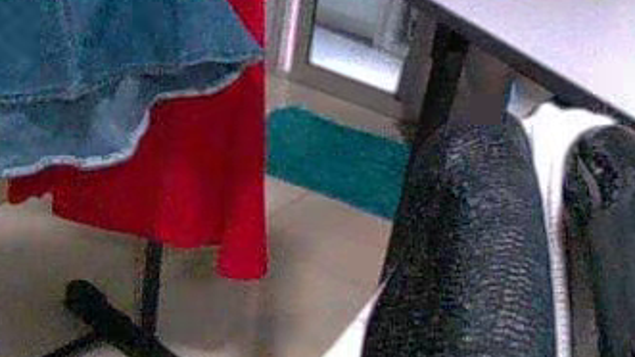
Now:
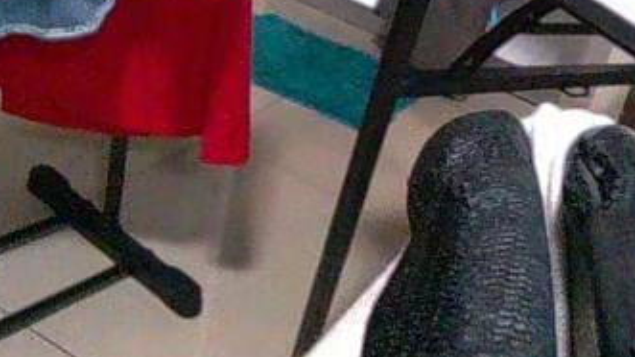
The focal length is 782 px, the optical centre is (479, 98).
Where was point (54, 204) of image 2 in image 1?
[92, 320]
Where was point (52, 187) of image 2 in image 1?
[89, 302]
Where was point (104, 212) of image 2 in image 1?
[141, 325]
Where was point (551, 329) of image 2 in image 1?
on the gripper
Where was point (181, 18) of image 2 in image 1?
[210, 133]
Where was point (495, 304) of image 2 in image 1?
on the gripper
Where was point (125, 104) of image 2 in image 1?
[159, 220]
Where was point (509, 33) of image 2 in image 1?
hidden
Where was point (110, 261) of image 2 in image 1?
out of view
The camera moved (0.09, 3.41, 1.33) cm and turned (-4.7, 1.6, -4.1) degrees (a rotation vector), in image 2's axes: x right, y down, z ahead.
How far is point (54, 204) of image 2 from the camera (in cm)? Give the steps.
Same point in image 1: (92, 320)
Lens distortion: small
Without the rotation = (92, 320) rotated by (4.7, -1.6, 4.1) degrees = (59, 226)
Disparity in y = 226 - 204 = 22 px
Pixels from centre = 226 - 98 = 128 px
Depth = (focal length · move down - pixels from centre · move ahead) / disparity = (782 · 3.41 - 128 · 1.33) / 22 = (2666.62 - 170.24) / 22 = 2496.38 / 22 = 113.5 cm
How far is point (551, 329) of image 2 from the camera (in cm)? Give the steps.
Same point in image 1: it moves with the camera, so can't triangulate
Depth by eye ≈ 6.4 cm
